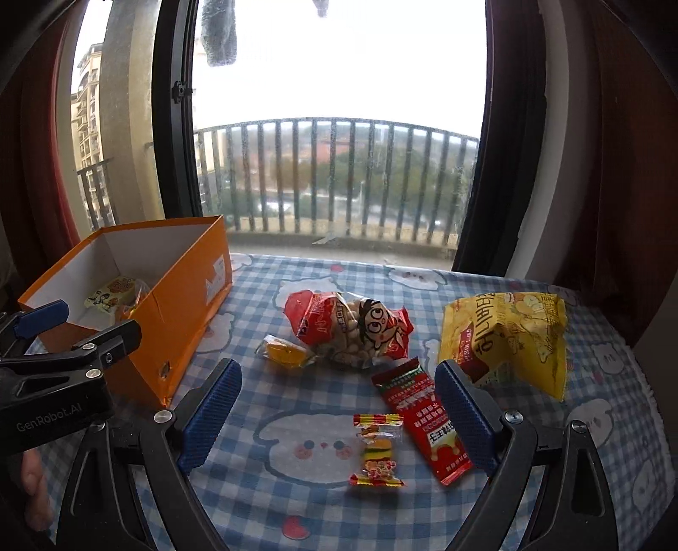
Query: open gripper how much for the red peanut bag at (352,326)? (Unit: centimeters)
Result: 8.2 centimeters
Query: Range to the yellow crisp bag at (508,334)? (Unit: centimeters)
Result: 21.4 centimeters
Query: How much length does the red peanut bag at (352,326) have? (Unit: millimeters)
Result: 122 millimeters
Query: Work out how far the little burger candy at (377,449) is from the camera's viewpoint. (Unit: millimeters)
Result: 188 millimeters
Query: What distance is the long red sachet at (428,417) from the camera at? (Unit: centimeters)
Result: 21.7 centimeters
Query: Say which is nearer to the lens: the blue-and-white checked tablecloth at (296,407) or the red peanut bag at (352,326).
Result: the blue-and-white checked tablecloth
